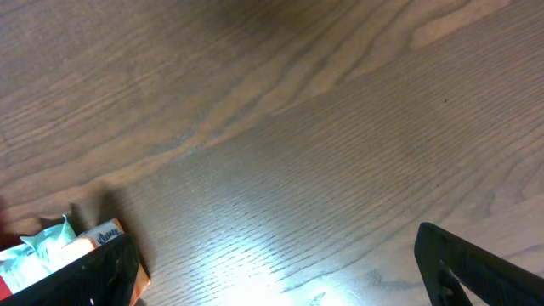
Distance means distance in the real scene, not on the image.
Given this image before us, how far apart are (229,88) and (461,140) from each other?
23.0cm

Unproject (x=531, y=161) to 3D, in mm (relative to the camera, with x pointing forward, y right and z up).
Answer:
(266, 255, -10)

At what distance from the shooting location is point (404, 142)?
0.265 meters

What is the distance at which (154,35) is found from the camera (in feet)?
0.848

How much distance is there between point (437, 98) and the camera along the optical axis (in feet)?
0.859

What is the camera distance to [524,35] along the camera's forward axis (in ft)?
0.845

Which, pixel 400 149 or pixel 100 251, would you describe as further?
pixel 400 149

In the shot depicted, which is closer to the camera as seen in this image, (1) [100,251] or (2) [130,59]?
(1) [100,251]

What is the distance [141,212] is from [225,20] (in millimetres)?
202

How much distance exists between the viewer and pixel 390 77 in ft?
0.855

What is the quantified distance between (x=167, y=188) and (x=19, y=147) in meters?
0.150

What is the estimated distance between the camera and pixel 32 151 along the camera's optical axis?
267mm

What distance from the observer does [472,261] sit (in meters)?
0.068

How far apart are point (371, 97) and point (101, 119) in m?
0.260

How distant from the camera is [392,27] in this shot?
258 mm

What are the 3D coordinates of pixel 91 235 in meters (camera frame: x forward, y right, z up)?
(0.237, -0.154, -0.072)
